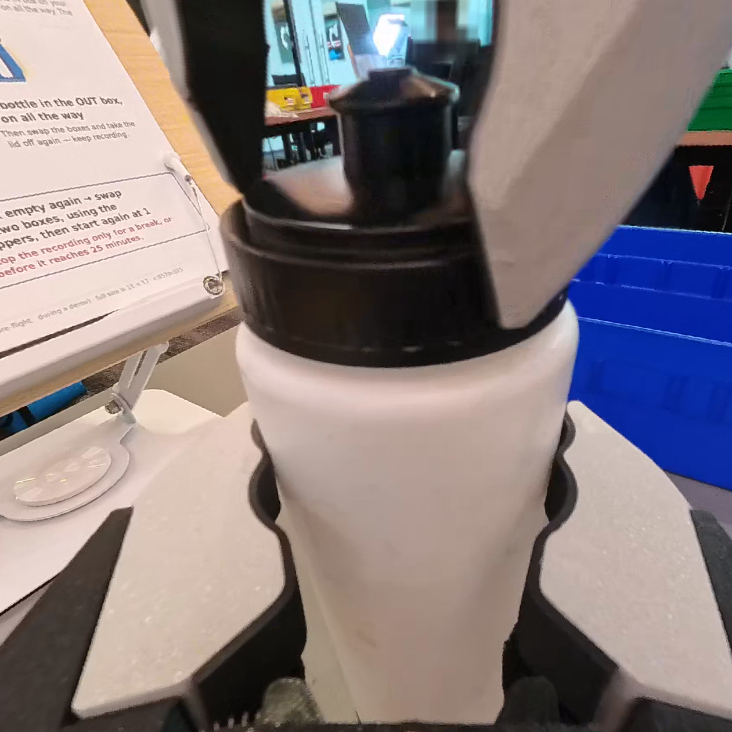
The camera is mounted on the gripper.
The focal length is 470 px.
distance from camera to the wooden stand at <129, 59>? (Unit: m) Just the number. 0.345
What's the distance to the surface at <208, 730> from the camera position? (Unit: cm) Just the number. 5.9
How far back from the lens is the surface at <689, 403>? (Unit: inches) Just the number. 10.0
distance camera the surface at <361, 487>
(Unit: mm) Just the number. 85
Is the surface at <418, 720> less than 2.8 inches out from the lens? No
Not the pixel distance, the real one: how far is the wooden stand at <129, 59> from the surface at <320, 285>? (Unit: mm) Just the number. 352
